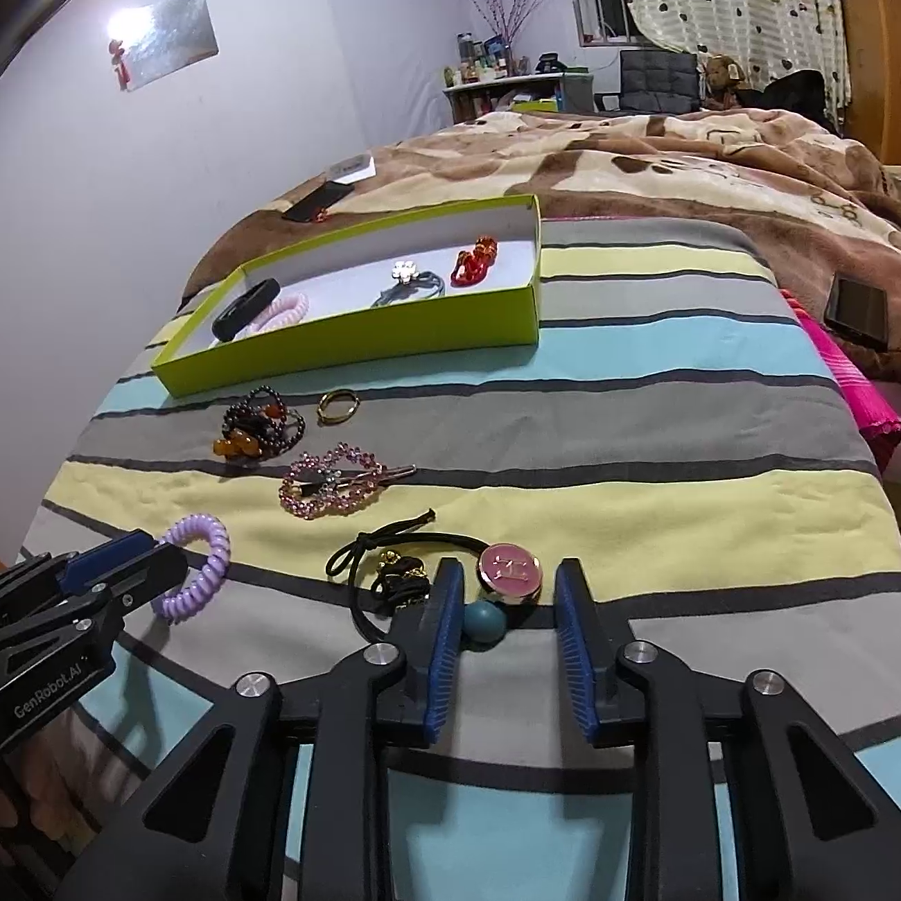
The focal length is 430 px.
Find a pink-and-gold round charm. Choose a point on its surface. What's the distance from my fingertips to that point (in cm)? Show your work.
Where the fingertips would meet: at (509, 583), depth ≈ 12.9 cm
Pink-and-gold round charm: at (511, 570), depth ≈ 12.5 cm
Ahead = object depth - fingertip depth = 12.5 - 12.9 = -0.4 cm
Right of the fingertips ≈ 0.1 cm
Down from the fingertips ≈ -0.5 cm
Straight-line distance = sqrt(ahead^2 + right^2 + down^2) = sqrt((-0.4)^2 + 0.1^2 + (-0.5)^2) = 0.6 cm
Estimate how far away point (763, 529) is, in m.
0.122
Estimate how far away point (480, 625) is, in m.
0.116
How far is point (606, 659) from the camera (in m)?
0.076
